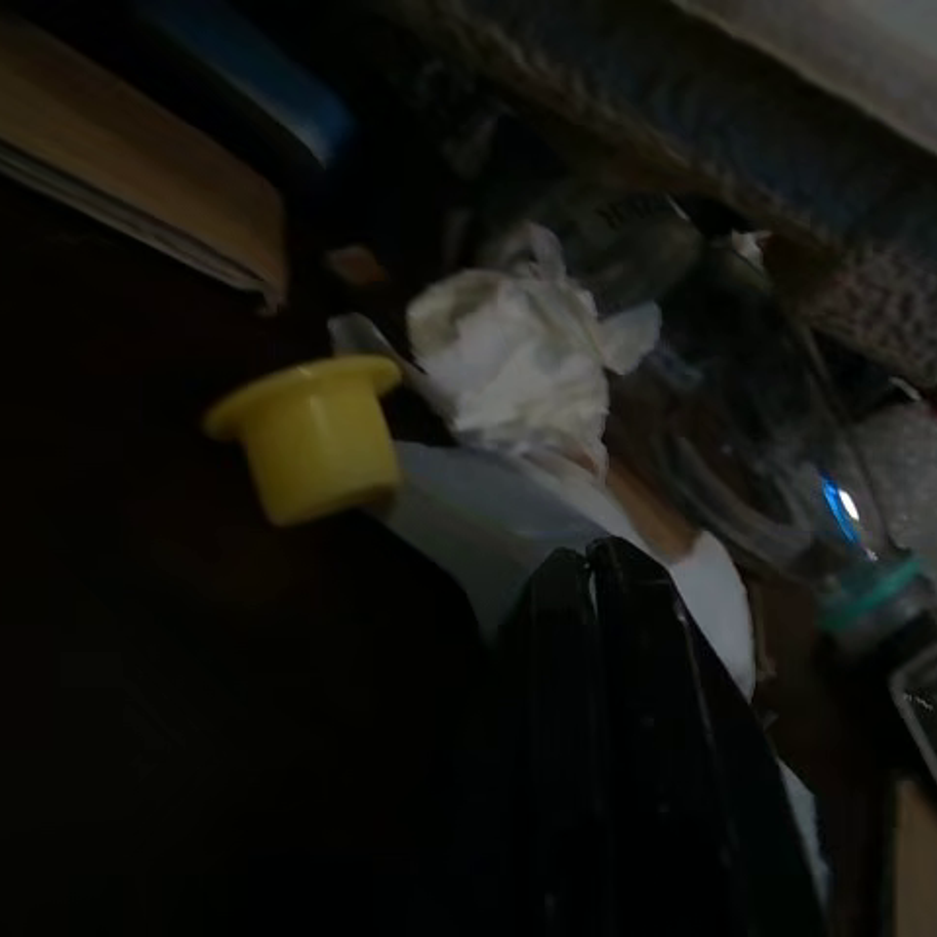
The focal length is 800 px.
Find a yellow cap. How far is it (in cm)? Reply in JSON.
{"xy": [309, 428], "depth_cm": 12.2}
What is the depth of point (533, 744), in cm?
6.7
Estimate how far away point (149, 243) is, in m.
0.153
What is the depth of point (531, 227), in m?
0.198
